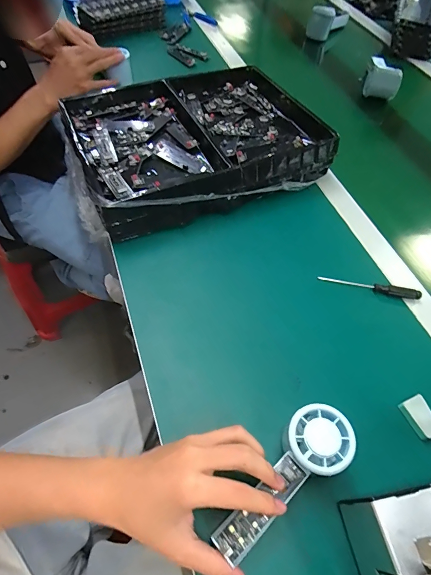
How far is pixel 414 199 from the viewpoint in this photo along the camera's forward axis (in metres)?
1.642

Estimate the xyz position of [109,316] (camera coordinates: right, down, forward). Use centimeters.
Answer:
(-36.7, 10.1, 120.0)

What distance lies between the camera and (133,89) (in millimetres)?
602

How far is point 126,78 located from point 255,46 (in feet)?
4.349

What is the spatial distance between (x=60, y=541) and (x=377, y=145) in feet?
5.605

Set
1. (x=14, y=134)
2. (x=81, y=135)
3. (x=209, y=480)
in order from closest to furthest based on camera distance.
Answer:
1. (x=209, y=480)
2. (x=81, y=135)
3. (x=14, y=134)

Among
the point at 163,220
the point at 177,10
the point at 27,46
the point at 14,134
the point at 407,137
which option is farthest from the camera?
the point at 407,137

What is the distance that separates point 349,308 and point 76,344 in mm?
1009

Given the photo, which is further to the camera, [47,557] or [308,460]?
[47,557]

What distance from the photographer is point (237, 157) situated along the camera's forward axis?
20.64 inches

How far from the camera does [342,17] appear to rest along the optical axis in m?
0.947

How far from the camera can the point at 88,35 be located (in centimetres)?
74.8

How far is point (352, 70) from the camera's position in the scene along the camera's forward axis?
1.077 meters

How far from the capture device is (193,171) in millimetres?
515

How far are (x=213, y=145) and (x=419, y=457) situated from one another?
0.489m

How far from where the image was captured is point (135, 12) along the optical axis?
843mm

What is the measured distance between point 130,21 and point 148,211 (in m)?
0.675

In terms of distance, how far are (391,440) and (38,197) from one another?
2.536ft

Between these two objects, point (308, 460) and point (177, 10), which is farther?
point (177, 10)

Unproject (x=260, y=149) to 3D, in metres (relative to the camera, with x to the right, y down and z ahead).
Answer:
(0.070, -0.217, 0.543)

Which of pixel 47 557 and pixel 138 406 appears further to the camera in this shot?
pixel 138 406

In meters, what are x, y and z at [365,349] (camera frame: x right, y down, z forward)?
(0.186, 0.077, 0.428)

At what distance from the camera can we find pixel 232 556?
0.277 meters
